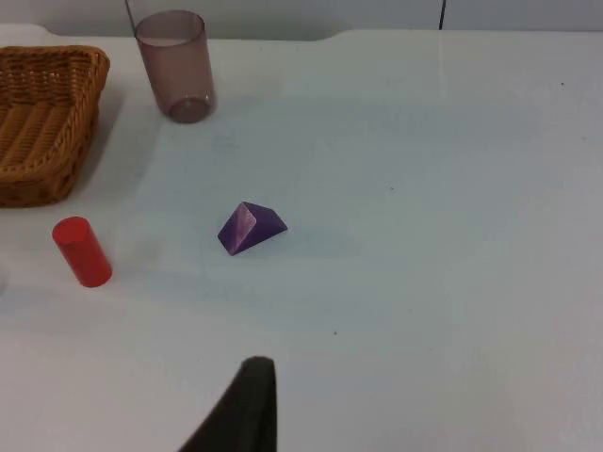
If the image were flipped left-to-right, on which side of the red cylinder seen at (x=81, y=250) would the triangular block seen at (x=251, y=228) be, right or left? Left
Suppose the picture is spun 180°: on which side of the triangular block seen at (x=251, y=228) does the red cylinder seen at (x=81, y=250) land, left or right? Right
